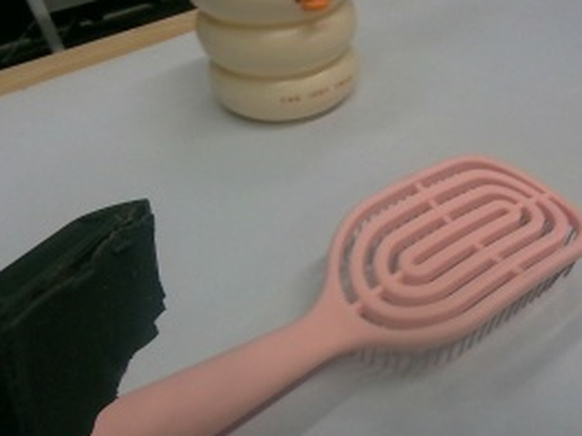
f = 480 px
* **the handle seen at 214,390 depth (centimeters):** 16.5
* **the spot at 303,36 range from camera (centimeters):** 27.4
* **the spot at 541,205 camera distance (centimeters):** 20.1
